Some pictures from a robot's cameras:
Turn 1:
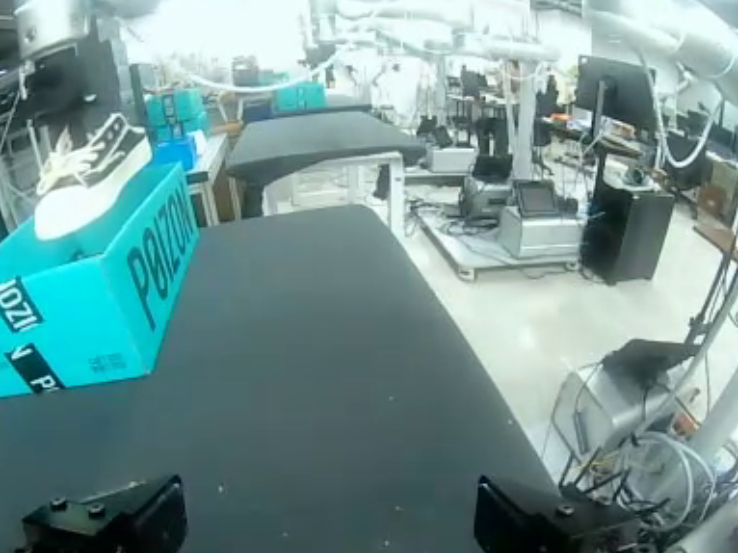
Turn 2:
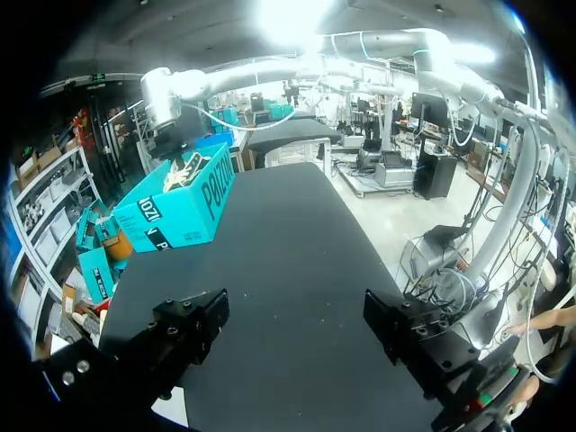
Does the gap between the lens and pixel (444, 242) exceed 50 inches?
No.
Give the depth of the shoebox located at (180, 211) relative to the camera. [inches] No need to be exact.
Roughly 15 inches.
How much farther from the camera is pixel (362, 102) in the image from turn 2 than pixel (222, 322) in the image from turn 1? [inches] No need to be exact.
96 inches.
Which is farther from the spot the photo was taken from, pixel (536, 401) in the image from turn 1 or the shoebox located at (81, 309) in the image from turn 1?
Pixel (536, 401) in the image from turn 1.
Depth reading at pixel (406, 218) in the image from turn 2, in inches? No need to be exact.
Roughly 61 inches.
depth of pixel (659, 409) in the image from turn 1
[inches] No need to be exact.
Roughly 33 inches.
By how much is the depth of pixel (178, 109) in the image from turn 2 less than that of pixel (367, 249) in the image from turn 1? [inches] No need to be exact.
10 inches.
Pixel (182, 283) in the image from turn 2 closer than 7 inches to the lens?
No.
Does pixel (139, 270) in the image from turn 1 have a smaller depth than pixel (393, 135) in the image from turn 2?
Yes.
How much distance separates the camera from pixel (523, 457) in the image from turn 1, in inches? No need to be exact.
Roughly 12 inches.
